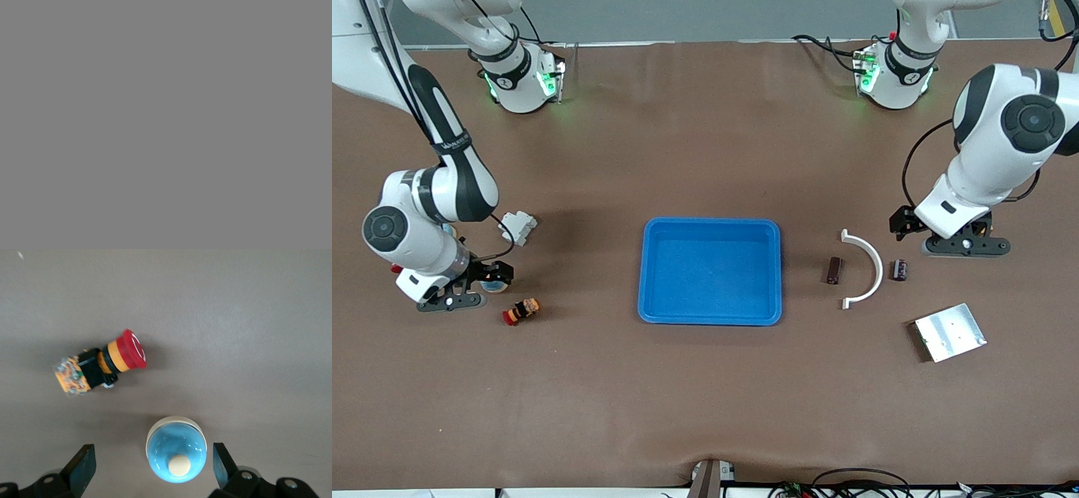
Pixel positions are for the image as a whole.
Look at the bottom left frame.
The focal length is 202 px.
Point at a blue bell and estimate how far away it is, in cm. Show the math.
Position in the image: (176, 448)
Endpoints: (176, 416), (176, 483)
Apparent size = 483 − 416 = 67 px
Actual size ≈ 6.3 cm
Depth = focal length × actual size / apparent size = 202 × 6.3 / 67 = 19.0 cm
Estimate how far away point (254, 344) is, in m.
0.205
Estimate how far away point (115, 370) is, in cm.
18.2
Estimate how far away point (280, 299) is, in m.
0.199
